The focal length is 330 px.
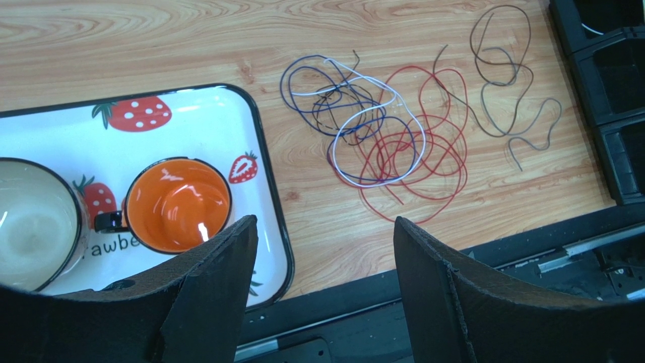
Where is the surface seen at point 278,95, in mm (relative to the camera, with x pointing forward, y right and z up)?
(422, -63, 115)

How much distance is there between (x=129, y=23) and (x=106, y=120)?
5.18 inches

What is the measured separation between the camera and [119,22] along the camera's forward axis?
40.1 cm

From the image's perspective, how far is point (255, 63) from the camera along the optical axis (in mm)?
426

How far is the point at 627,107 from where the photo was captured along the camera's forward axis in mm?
473

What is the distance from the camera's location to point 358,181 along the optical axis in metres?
0.42

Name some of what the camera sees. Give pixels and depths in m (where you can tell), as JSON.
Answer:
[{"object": "dark grey cable", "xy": [514, 64]}, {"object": "red cable", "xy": [445, 175]}, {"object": "orange mug", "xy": [177, 204], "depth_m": 0.356}, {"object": "white cable", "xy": [421, 141]}, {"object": "blue cable", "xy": [291, 80]}, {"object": "strawberry tray", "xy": [261, 162], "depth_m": 0.394}]

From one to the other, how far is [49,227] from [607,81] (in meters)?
0.75

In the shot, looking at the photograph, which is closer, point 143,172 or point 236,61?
point 143,172

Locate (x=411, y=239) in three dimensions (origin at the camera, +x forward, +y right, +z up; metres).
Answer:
(0.118, 0.031, -0.020)

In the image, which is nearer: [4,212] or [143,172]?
[143,172]

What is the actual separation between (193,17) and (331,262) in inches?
14.14

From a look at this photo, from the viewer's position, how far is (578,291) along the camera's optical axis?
44.7 centimetres

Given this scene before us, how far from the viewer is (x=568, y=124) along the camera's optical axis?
0.51 metres

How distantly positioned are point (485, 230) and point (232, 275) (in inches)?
16.42

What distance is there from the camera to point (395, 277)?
0.41m

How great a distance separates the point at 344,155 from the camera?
424mm

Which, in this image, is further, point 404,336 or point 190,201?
point 404,336
